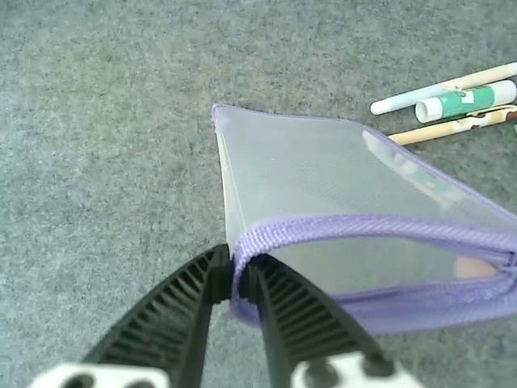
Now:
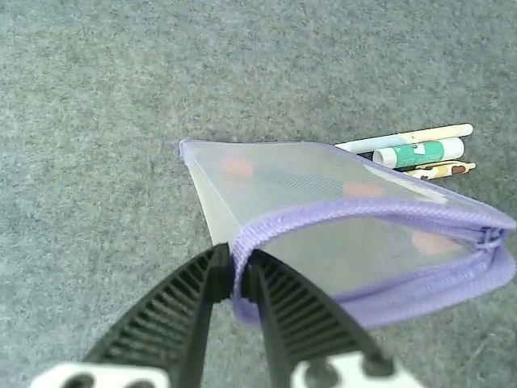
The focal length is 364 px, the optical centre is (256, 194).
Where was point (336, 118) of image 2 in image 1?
[369, 76]
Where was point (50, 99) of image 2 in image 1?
[89, 97]
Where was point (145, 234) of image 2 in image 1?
[191, 211]
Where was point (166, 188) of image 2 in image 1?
[207, 165]
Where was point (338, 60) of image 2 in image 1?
[362, 20]
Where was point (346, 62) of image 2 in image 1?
[370, 21]
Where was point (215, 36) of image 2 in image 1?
[236, 17]
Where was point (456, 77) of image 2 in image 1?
[491, 17]
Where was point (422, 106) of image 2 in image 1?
[460, 51]
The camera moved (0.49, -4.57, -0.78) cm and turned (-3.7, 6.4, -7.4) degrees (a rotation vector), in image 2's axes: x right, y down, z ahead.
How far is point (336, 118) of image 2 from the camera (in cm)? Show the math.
In image 1: (369, 76)
Lens distortion: small
With the camera's turn undone = (369, 76) rotated by (3.7, -6.4, 7.4) degrees = (343, 66)
Parallax in y = 66 - 118 = -52 px
Pixels from centre = 66 - 194 = -128 px
Depth = (focal length · move down - pixels from centre · move ahead) / parallax = (364 · (-4.57) - (-128) · (-0.78)) / (-52) = (-1663.48 - 99.84) / (-52) = -1763.32 / (-52) = 33.9 cm
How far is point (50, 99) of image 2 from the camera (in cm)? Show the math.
In image 1: (89, 97)
Lens distortion: small
With the camera's turn undone = (89, 97) rotated by (3.7, -6.4, 7.4) degrees = (50, 39)
Parallax in y = 39 - 99 = -60 px
Pixels from centre = 39 - 194 = -155 px
Depth = (focal length · move down - pixels from centre · move ahead) / parallax = (364 · (-4.57) - (-155) · (-0.78)) / (-60) = (-1663.48 - 120.9) / (-60) = -1784.38 / (-60) = 29.7 cm
